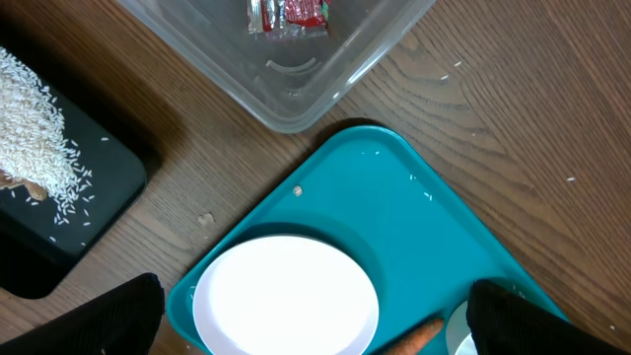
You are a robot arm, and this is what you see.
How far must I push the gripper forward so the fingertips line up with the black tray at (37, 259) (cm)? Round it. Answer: 18
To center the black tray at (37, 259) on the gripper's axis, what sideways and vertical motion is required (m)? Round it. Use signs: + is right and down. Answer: -0.28, 0.14
